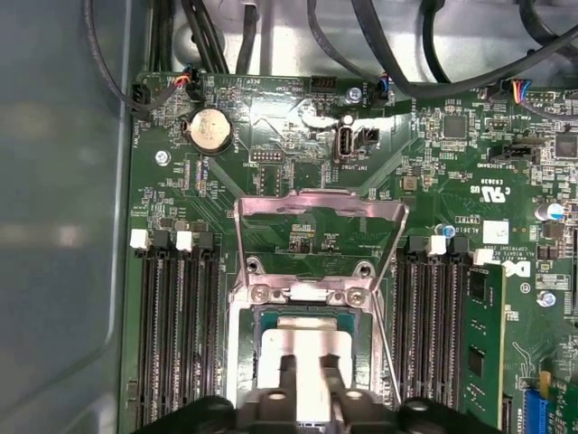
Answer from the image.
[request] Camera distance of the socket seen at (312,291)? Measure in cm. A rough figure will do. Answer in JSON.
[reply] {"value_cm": 17}
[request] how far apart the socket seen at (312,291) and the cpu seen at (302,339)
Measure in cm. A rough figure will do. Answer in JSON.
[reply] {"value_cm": 2}
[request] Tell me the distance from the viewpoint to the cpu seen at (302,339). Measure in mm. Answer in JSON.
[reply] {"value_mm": 170}
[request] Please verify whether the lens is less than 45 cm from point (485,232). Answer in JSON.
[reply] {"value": true}
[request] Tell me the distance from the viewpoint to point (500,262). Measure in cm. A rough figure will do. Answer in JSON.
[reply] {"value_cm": 18}
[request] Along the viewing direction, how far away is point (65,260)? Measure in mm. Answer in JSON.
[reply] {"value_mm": 133}
